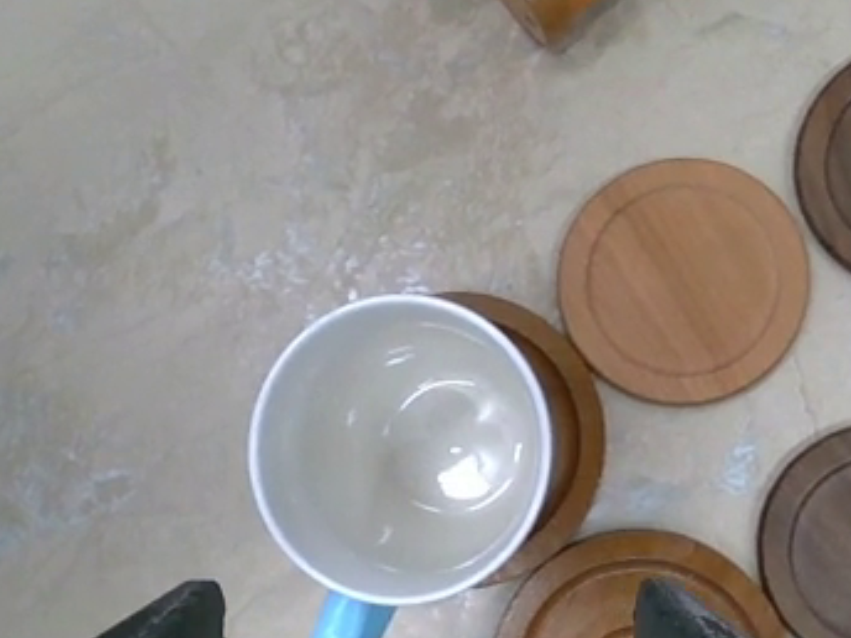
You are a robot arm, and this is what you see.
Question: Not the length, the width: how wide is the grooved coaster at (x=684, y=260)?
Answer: 8.8 cm

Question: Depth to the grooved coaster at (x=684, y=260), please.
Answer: 34.9 cm

